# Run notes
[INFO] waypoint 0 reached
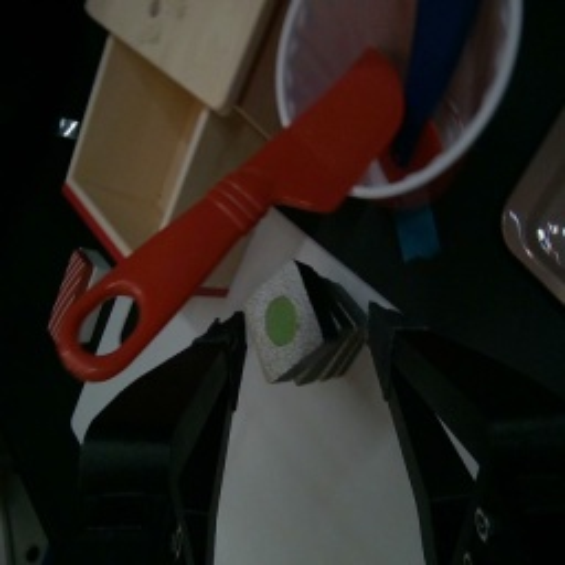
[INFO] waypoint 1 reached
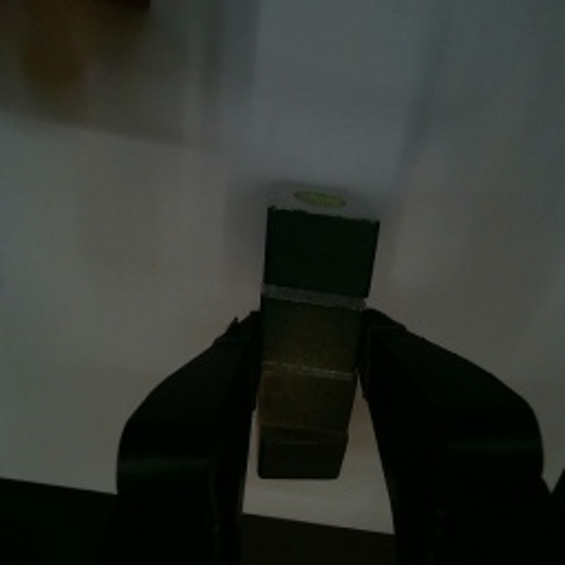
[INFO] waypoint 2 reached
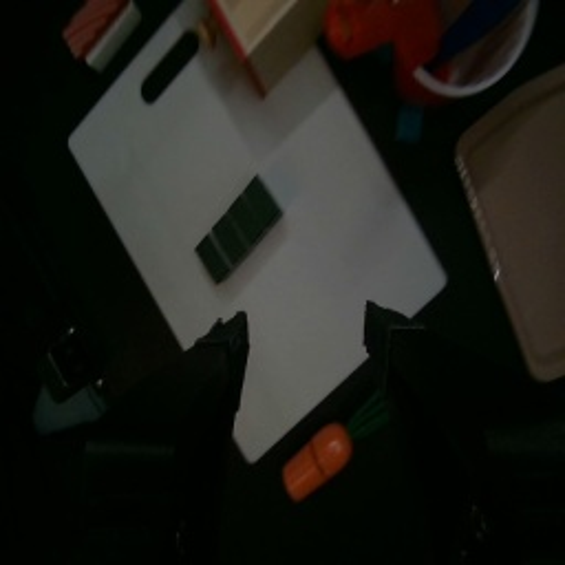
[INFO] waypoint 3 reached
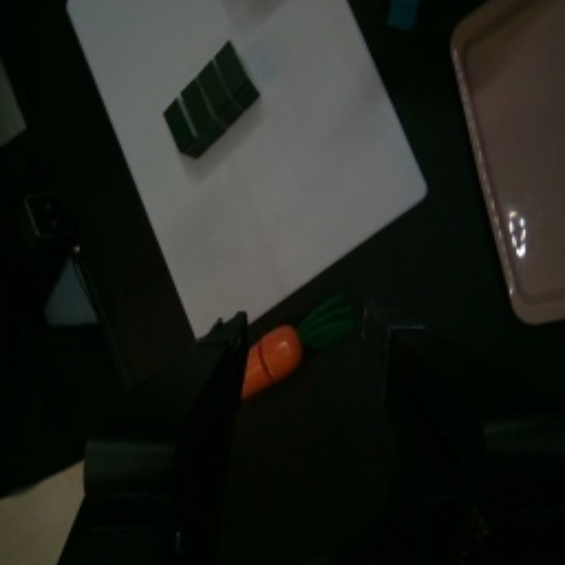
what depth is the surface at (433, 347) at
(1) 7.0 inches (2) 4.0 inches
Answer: 2
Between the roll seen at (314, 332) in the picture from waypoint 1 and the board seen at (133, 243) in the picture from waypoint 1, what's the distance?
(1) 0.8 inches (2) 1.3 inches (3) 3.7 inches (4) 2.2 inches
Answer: 3
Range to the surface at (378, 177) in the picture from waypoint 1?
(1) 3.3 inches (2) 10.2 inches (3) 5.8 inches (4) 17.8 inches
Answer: 3
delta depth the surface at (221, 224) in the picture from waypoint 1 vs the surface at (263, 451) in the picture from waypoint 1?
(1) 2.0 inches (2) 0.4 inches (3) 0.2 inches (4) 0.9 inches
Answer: 4
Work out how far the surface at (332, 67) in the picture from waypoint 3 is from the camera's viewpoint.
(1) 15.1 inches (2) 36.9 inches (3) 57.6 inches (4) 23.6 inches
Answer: 1
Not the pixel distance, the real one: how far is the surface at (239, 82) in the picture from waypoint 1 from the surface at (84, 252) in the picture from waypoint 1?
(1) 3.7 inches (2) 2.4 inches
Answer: 1
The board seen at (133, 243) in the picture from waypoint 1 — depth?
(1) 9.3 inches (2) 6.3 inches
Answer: 2
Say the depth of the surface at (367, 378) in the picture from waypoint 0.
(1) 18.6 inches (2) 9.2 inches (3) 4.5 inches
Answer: 2
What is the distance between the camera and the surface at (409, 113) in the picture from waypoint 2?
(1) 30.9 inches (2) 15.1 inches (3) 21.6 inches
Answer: 2
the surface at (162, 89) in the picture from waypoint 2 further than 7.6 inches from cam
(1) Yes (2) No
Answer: 1
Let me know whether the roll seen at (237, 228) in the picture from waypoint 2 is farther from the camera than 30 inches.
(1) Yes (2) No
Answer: 2
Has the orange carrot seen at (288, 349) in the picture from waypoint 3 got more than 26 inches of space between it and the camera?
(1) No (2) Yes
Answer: 1
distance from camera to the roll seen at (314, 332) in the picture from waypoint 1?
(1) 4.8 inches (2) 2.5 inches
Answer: 1
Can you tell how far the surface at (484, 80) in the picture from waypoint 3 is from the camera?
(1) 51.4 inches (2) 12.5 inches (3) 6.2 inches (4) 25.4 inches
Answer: 2
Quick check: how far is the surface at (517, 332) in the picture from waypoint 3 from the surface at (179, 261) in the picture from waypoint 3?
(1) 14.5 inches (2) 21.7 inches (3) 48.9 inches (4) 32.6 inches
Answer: 1
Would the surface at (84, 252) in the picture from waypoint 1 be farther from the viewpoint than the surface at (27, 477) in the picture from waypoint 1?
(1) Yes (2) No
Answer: 2
